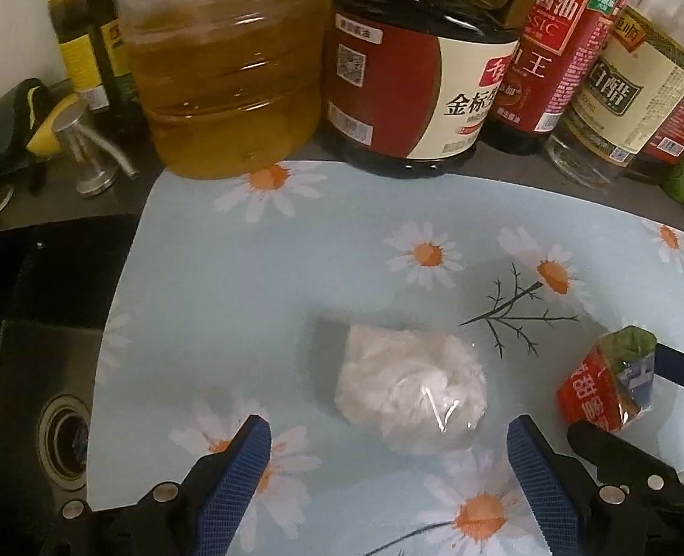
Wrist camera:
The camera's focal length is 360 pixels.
the surface at column 655, row 193 behind the surface at column 555, row 382 (depth) (metres): 0.078
camera depth of the surface at column 421, row 440 (metres): 0.111
Distance (the surface at column 577, row 523, the surface at column 421, row 440) (metres): 0.063
the surface at column 577, row 523 z-depth (metres): 0.053
Euclidean the surface at column 655, row 193–the surface at column 259, row 529 (metres): 0.383
